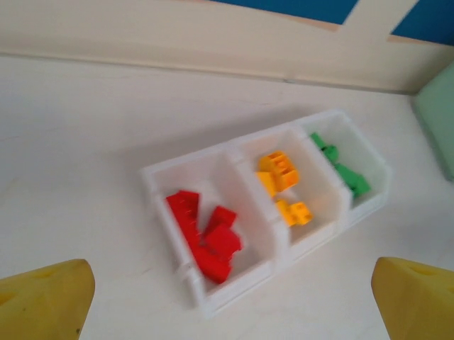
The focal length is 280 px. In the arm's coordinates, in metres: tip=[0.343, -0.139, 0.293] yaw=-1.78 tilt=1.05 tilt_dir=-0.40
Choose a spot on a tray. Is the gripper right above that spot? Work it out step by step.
Tray: at (241, 287)
Spot straight below the gripper: (158, 326)
Offset right in the image ≈ 0.088 m
Offset up in the image ≈ 0.039 m
Image right, in the arm's axes = (cos(yaw), sin(yaw)) = (cos(-1.78), sin(-1.78)) = (-0.208, -0.978)
Image up, in the arm's axes = (-sin(yaw), cos(yaw)) = (0.978, -0.208)
Move = offset right × image right + offset up × image up = 0.088 × (-0.208, -0.978) + 0.039 × (0.978, -0.208) = (0.020, -0.094) m
New position = tip + move = (0.343, -0.139) + (0.020, -0.094) = (0.363, -0.233) m
Length of the move = √(0.020² + (-0.094)²) = 0.096 m
Lined up (within 0.02 m)? 0.096 ≥ 0.02, so no
